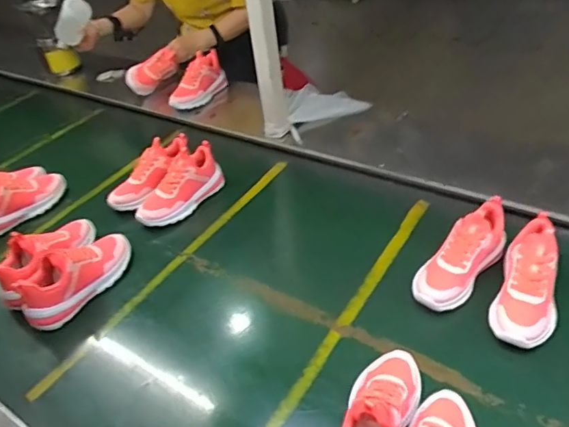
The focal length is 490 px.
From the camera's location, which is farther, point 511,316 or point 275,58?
point 275,58

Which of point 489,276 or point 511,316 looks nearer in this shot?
point 511,316

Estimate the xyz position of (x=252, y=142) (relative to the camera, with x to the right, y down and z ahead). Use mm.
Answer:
(-78, -171, 1172)

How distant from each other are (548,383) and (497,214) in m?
0.28

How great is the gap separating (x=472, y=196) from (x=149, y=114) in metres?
0.87

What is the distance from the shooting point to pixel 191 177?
101.3 centimetres

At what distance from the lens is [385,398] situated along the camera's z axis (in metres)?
0.58

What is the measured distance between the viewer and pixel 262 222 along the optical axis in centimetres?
103.1

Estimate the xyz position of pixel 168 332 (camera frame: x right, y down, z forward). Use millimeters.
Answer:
(-207, 213, 867)

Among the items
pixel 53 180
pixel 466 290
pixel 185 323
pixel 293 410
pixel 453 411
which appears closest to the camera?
pixel 453 411

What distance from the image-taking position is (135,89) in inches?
55.07

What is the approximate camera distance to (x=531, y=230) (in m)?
0.77

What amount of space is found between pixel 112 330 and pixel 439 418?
0.54 m

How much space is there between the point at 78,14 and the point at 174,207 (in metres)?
0.67

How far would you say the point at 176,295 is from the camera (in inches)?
34.72

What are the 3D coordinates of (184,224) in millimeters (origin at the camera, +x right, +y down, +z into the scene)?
(-207, 22, 1006)

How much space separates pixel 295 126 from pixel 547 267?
68.2 cm

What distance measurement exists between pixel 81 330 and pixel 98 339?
0.04 m

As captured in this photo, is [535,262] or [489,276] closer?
[535,262]

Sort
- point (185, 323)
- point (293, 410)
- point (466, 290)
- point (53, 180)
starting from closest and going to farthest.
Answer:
point (293, 410) → point (466, 290) → point (185, 323) → point (53, 180)

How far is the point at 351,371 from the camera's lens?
71.2cm

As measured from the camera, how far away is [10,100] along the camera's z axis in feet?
5.34

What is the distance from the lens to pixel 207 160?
3.466ft
